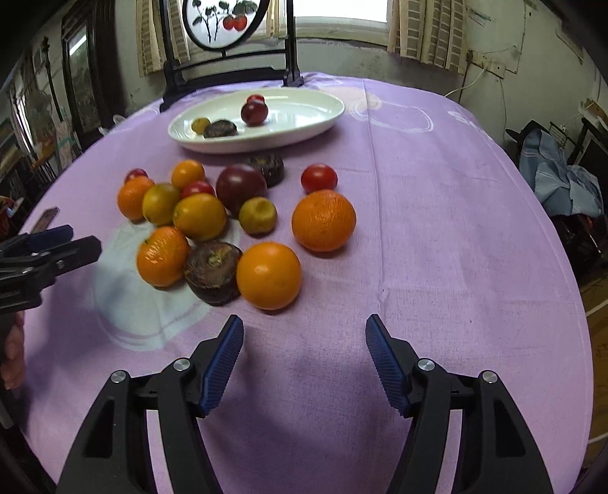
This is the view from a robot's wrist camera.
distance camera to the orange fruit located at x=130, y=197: 171 mm
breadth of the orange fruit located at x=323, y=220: 42 mm
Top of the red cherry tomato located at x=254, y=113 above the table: 39 mm
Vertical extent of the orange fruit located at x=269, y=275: 31 mm
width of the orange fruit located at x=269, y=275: 36 mm
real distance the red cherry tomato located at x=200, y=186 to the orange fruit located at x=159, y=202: 38 mm
